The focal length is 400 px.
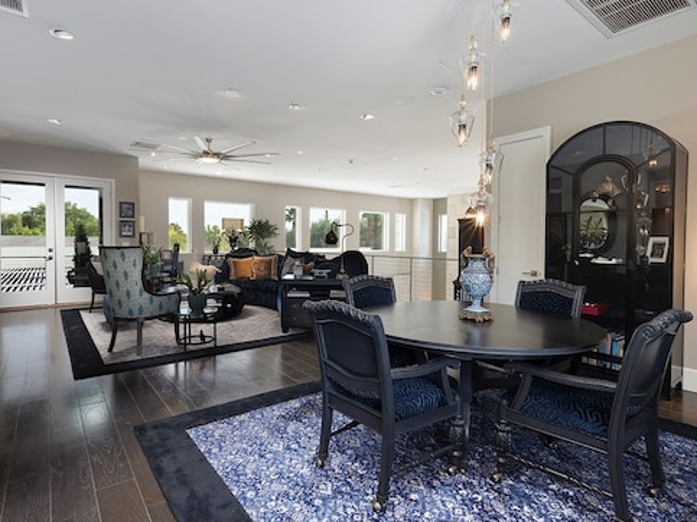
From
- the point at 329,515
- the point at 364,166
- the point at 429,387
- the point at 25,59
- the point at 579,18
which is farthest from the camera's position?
the point at 364,166

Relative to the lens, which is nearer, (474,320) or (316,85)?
(474,320)

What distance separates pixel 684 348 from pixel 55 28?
5361mm

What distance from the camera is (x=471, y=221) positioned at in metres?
5.78

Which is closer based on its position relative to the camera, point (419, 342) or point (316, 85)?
point (419, 342)

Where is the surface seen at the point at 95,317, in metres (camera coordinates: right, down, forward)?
(-3.72, 0.84, 5.85)

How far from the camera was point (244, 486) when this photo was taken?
1926mm

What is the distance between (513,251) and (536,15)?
2.16 m

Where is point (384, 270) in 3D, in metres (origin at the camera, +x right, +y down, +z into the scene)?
(1.08, 0.27, 12.01)

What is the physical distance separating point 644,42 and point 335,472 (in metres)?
3.83

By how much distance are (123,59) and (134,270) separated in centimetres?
189

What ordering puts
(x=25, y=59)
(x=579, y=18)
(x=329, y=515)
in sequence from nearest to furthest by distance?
(x=329, y=515) → (x=579, y=18) → (x=25, y=59)

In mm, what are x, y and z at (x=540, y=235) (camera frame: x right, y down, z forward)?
(1869, -249, 3920)

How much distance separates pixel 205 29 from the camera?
2921 millimetres

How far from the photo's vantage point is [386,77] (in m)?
3.76

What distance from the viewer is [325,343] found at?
6.61 ft

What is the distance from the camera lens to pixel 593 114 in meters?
3.57

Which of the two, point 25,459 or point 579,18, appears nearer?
point 25,459

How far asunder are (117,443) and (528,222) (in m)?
3.83

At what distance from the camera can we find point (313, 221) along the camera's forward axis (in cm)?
1177

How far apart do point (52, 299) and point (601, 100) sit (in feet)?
27.3

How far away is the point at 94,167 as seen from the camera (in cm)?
705

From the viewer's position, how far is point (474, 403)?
116 inches
